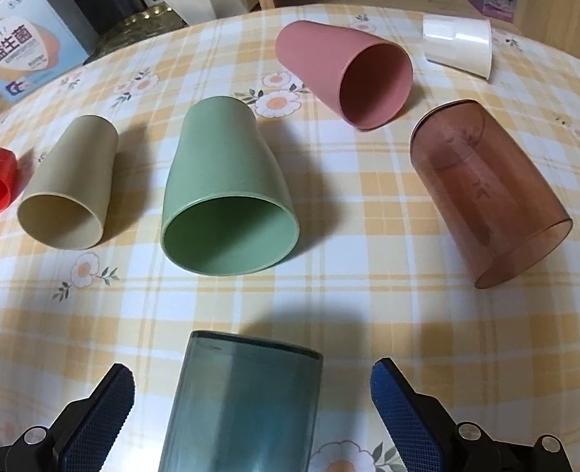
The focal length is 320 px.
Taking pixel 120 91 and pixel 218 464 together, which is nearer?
pixel 218 464

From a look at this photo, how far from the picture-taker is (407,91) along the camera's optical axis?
0.22 m

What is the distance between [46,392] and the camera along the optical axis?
6.80 inches

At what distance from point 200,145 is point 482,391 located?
0.21m

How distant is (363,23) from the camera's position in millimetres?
325

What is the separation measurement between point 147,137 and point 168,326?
182 millimetres

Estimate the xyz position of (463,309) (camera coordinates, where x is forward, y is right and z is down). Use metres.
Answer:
(0.169, 0.104, 0.039)

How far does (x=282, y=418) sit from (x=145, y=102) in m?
0.33

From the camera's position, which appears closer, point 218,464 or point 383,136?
point 218,464

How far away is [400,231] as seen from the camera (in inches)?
7.75

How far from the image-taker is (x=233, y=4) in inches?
14.92

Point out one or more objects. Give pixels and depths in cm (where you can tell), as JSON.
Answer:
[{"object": "white cup", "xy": [459, 45], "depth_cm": 23.4}, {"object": "yellow checked table", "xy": [360, 302], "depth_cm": 18.0}, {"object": "clear brown cup", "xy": [480, 187]}, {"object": "clear teal cup", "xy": [240, 443]}, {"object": "pink cup", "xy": [344, 72]}, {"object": "green cup", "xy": [226, 187], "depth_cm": 14.0}]

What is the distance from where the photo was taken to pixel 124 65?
0.36 meters

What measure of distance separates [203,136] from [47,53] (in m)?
0.58

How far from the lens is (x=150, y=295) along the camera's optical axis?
0.20 metres

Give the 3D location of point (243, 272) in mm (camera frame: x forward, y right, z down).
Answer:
(193, -28, 22)

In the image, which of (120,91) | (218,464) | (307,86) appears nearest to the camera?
(218,464)

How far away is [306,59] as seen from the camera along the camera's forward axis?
0.718 ft
